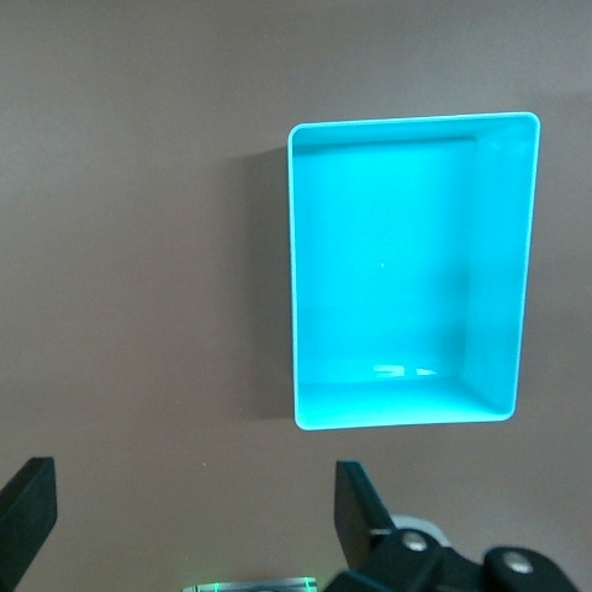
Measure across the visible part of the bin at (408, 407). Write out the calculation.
Actual size ≈ 25.5 cm
Opposite edges: (291, 274), (528, 268)
Size in the image = √((528 - 291)² + (274 - 268)²) = 237 px
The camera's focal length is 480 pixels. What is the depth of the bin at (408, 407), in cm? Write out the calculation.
Distance = focal length · actual size / size in the image = 480 · 25.5 / 237 = 51.6 cm
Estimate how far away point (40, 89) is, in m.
0.548
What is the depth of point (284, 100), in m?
0.549
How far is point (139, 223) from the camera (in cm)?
58.0
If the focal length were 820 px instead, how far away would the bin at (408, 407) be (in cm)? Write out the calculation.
Distance = focal length · actual size / size in the image = 820 · 25.5 / 237 = 88.2 cm
